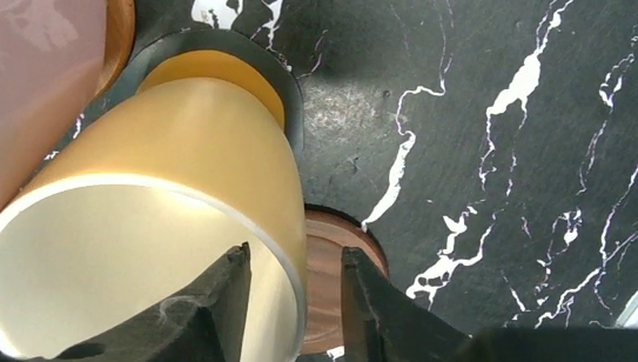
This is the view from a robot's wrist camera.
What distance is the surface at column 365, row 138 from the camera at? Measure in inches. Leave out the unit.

8.6

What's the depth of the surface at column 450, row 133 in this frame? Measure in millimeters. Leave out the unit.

217

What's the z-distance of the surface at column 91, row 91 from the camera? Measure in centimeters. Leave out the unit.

16.0

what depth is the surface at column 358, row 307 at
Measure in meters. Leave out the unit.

0.109

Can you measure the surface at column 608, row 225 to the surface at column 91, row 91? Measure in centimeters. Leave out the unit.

23.0

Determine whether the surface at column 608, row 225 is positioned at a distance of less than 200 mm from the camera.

No

